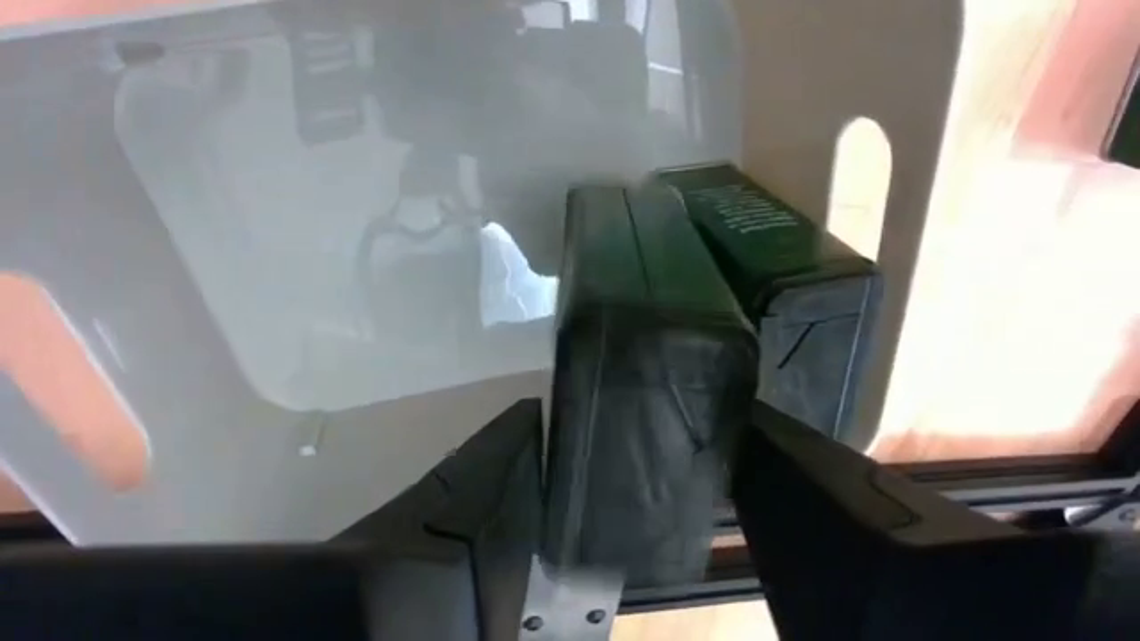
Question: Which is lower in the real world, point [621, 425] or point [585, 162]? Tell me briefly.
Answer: The one that's lower is point [585, 162].

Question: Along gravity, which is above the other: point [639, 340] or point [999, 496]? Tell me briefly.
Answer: Of point [639, 340] and point [999, 496], point [639, 340] is higher.

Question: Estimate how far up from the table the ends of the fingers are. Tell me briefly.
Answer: The tool tip's height over the table is 10.1 centimeters.

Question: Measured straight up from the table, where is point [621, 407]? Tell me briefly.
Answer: Measured up from the table, point [621, 407] is at 11.6 centimeters.

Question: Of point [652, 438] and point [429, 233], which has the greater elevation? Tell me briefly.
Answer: The one that's higher is point [652, 438].

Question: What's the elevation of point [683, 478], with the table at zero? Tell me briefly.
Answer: Point [683, 478] is 12.0 centimeters above the table.

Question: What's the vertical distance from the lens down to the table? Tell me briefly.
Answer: The camera is 18.2 centimeters above the table.

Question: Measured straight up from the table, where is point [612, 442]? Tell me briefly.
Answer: Point [612, 442] is 11.7 centimeters above the table.

